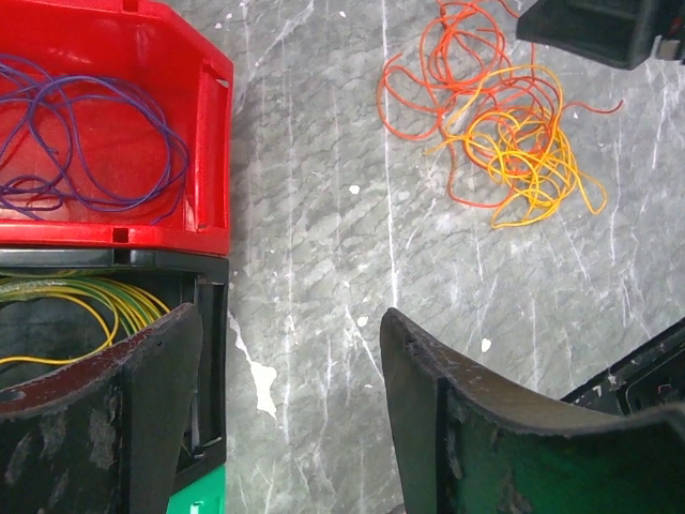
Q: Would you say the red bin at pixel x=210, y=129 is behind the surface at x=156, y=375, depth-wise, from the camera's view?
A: Yes.
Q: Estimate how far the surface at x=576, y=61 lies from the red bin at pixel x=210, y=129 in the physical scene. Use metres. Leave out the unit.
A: 0.340
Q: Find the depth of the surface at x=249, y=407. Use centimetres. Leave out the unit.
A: 30.2
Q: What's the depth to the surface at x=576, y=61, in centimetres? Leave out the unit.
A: 42.2
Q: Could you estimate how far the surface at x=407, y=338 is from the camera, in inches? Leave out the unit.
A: 4.5
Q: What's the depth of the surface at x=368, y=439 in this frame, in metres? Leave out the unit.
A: 0.330
